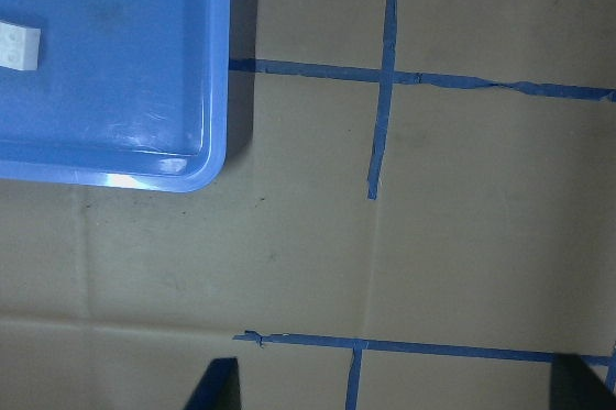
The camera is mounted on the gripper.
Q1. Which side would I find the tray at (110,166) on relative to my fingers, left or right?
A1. Left

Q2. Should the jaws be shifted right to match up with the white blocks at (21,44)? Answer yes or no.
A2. No

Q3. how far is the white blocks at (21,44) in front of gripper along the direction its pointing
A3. 0.238m

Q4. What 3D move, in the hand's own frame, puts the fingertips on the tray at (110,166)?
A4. Left 0.204m; up 0.043m; forward 0.247m

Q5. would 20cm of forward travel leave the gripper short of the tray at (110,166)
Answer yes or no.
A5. Yes

